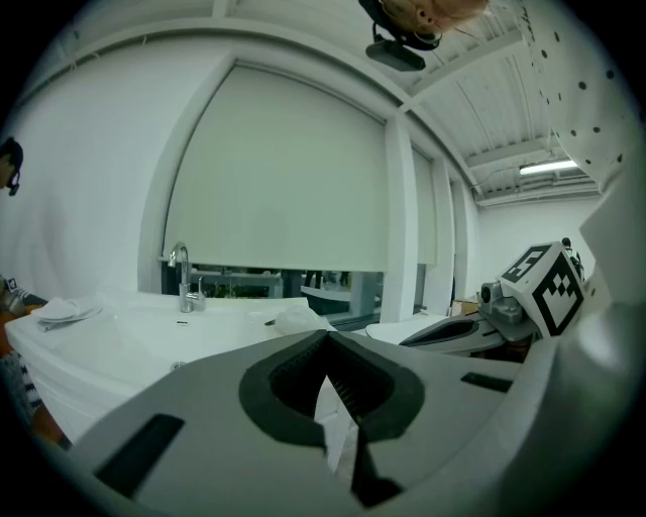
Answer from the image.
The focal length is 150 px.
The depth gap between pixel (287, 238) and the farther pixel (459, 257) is 120 centimetres.
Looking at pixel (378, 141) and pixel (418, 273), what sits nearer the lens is pixel (378, 141).
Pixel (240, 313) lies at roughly 54 centimetres from the camera.
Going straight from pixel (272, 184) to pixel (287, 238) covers 34 centimetres.
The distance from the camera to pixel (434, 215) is 174 centimetres.
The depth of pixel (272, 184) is 82 centimetres.
